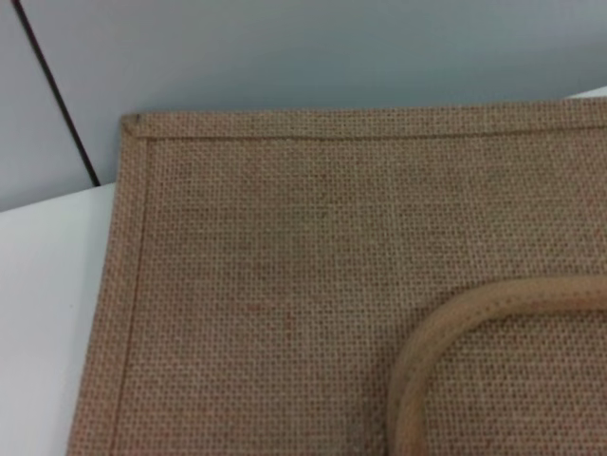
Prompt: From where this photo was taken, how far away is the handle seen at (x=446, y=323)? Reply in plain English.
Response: Maybe 214 millimeters.

